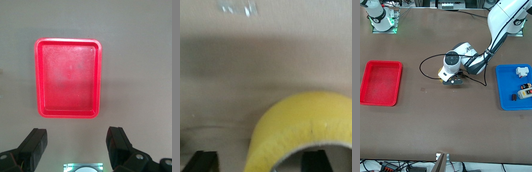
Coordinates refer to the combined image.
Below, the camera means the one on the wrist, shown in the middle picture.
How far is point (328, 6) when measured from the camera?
0.161 metres

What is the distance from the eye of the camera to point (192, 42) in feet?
0.574

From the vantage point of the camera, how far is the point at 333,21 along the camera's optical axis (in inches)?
6.45

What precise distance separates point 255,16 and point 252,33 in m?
0.012

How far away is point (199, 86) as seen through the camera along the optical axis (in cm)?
18.5

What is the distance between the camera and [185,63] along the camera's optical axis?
180 mm

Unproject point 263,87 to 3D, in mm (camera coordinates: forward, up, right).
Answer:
(182, -1, -2)

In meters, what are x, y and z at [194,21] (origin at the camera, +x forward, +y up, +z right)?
(0.170, 0.047, -0.052)

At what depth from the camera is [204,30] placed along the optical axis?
17.2 cm

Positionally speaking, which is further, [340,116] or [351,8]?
[351,8]

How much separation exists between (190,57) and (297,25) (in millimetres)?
84

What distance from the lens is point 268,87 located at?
0.597ft

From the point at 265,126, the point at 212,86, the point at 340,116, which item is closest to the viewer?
the point at 340,116

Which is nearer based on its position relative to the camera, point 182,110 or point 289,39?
point 289,39

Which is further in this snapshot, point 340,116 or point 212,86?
point 212,86

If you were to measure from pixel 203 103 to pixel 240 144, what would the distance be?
0.046m

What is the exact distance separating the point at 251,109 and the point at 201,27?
0.073 metres

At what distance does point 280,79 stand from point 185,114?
8.3 cm

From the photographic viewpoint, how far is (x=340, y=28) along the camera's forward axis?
165 mm

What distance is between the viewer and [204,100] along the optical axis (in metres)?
0.188

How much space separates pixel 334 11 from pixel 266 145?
10.3 cm

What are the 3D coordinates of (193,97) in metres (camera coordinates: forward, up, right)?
(0.188, -0.009, -0.057)

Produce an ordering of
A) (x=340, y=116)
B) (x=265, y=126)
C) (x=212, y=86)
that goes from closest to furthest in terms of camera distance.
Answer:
(x=340, y=116) → (x=265, y=126) → (x=212, y=86)
